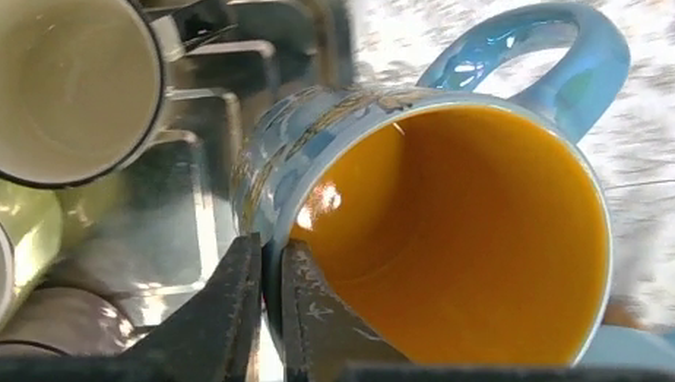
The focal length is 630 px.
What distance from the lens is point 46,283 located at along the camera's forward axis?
33.2 centimetres

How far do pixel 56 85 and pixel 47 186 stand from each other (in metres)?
0.089

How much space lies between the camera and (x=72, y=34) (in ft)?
0.975

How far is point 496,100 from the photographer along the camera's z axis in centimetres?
14.5

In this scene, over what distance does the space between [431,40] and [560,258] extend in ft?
0.687

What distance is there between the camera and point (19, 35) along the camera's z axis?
10.77 inches

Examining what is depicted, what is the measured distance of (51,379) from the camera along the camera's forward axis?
33mm

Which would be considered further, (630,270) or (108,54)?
(630,270)

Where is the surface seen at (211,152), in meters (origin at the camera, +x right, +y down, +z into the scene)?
(-0.070, -0.021, 0.339)

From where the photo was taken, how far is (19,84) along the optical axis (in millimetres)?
297

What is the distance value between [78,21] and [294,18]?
0.112 metres

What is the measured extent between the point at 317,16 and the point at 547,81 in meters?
0.188

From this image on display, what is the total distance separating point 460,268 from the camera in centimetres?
19.4

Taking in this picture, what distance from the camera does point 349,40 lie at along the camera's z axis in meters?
0.340

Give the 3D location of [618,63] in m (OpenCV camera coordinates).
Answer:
(0.074, -0.034, 0.173)

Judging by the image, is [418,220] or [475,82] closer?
[475,82]

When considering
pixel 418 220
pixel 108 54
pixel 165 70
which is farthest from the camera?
pixel 108 54

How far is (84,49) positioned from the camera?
30.2cm

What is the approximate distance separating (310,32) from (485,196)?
0.599 ft

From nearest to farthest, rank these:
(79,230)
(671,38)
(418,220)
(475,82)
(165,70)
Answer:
(475,82)
(418,220)
(165,70)
(79,230)
(671,38)

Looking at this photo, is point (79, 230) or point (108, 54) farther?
point (79, 230)

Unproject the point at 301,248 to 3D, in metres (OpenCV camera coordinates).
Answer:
(-0.008, 0.012, 0.131)

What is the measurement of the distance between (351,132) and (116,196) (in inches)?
9.09
